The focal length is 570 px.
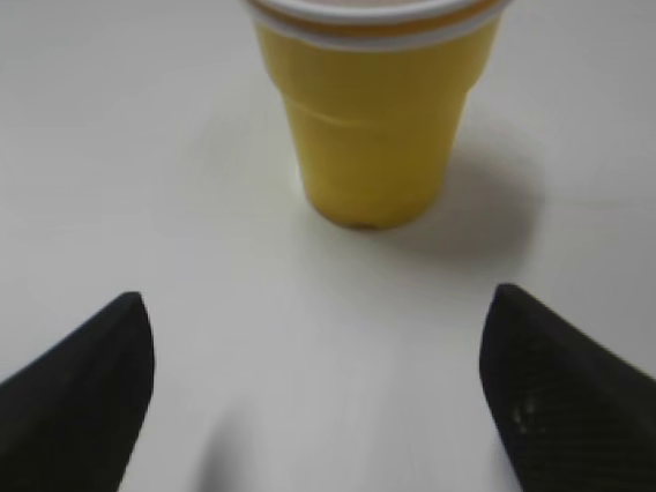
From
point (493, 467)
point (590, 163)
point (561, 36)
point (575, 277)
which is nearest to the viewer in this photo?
point (493, 467)

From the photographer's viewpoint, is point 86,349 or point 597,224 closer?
point 86,349

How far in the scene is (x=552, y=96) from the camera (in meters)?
0.210

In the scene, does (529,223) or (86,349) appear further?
(529,223)

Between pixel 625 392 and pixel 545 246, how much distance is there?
0.096 m

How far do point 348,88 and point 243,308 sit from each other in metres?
0.075

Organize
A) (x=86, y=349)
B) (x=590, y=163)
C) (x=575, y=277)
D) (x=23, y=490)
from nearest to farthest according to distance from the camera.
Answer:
(x=23, y=490), (x=86, y=349), (x=575, y=277), (x=590, y=163)

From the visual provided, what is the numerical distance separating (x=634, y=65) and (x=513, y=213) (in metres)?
0.091

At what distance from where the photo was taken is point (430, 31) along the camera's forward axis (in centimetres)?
11.2

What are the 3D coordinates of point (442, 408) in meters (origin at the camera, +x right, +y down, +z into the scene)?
(0.029, 0.041, 0.148)

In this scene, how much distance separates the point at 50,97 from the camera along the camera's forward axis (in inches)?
9.06

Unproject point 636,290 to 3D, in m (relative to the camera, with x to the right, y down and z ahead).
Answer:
(0.088, 0.013, 0.164)

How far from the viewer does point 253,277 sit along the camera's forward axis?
174 mm

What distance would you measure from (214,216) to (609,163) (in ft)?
0.438

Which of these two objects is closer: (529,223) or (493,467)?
(493,467)

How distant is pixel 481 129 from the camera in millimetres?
203

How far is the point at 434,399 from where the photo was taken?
5.89 inches

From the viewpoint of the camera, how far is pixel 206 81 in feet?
0.752

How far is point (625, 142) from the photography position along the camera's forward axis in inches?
7.68

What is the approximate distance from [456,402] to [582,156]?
9.9 cm

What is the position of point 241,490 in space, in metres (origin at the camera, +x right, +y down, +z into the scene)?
(-0.021, 0.059, 0.140)

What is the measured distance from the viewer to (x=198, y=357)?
161mm

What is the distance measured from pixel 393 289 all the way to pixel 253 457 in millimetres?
60
